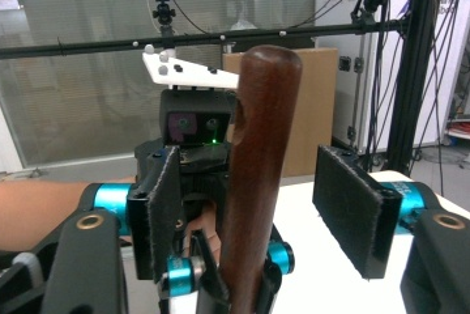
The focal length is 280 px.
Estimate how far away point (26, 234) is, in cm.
30.8
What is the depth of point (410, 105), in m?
1.33
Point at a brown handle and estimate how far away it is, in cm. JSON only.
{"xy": [270, 63], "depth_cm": 7.6}
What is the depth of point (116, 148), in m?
2.63
